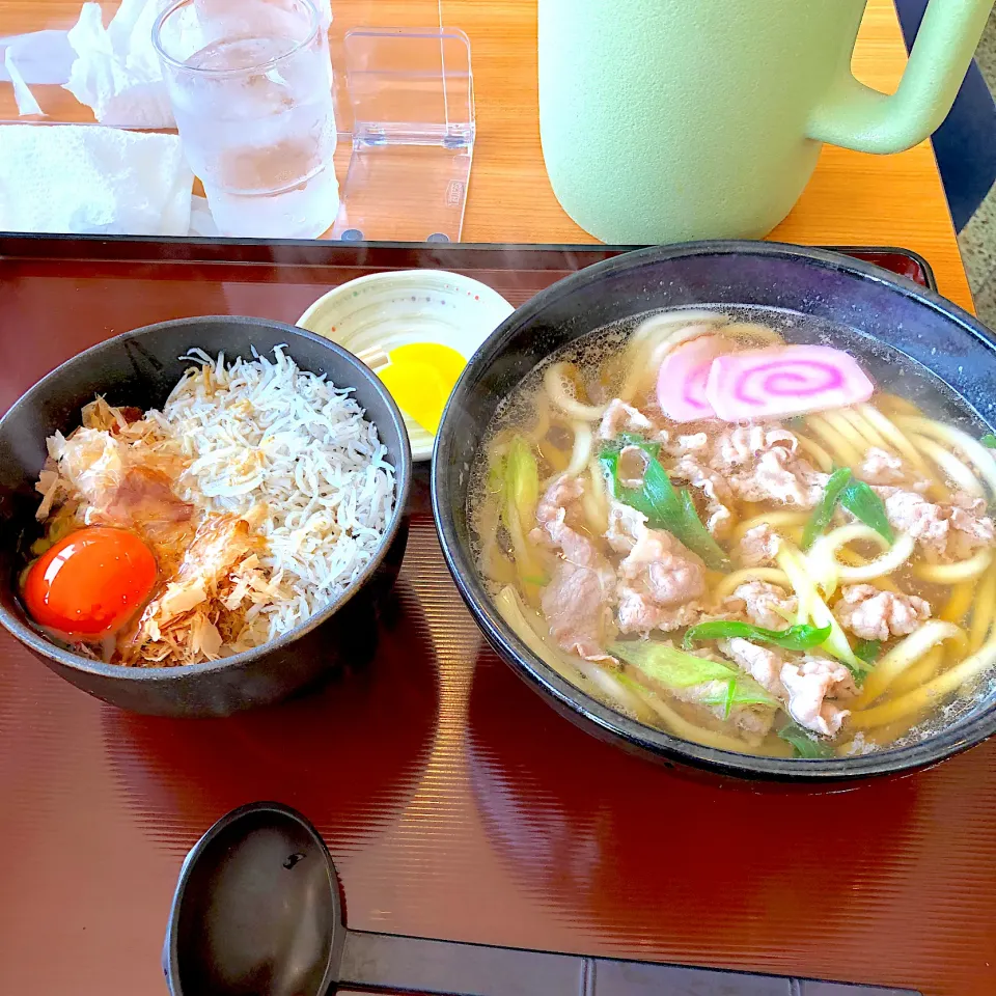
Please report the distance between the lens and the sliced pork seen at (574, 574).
It's 0.420 m away.

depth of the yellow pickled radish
About 0.502 m from the camera.

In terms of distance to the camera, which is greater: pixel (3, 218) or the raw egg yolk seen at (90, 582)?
The more distant is pixel (3, 218).

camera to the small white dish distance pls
Its depth is about 0.531 m.

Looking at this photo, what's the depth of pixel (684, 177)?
0.502 m, roughly.

